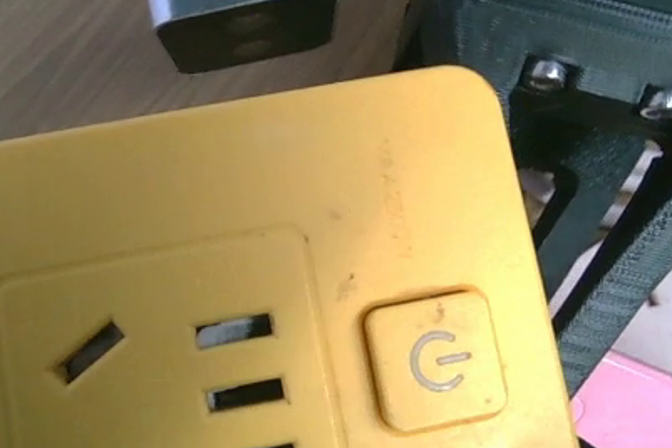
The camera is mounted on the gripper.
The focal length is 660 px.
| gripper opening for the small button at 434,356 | 0.5 inches |
